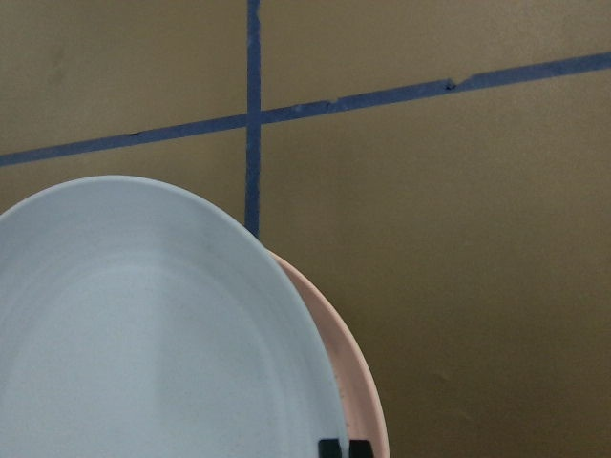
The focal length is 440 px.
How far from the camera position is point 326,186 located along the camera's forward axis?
0.879 ft

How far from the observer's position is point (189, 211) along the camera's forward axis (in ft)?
0.61

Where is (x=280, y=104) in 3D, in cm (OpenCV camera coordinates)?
(-1.7, -8.0, 28.8)

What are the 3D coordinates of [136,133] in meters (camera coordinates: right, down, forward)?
(-0.121, -0.067, 0.313)

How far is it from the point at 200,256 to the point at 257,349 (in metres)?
0.05

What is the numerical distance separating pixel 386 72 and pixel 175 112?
0.479 ft

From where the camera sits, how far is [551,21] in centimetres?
25.7

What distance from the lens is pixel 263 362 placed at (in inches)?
7.04

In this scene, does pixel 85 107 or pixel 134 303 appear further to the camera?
pixel 85 107

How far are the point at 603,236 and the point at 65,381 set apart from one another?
0.27 meters

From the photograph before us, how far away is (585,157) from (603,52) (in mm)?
64

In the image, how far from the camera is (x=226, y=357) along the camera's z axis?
0.598 feet

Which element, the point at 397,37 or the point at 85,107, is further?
the point at 85,107

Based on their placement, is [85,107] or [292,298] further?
[85,107]

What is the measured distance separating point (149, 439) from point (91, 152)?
217 mm

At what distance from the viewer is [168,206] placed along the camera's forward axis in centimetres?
18.6

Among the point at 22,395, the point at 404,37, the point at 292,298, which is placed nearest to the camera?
the point at 292,298

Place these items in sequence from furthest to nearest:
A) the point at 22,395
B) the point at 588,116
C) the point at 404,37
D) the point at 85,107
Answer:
the point at 85,107 > the point at 404,37 > the point at 588,116 > the point at 22,395

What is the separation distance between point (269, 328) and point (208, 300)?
3.0 cm

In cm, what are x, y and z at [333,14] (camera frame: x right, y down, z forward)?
(1.9, -14.2, 29.3)

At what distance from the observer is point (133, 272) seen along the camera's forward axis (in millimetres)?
196

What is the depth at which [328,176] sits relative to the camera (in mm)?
269

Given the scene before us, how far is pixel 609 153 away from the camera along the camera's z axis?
0.23 meters
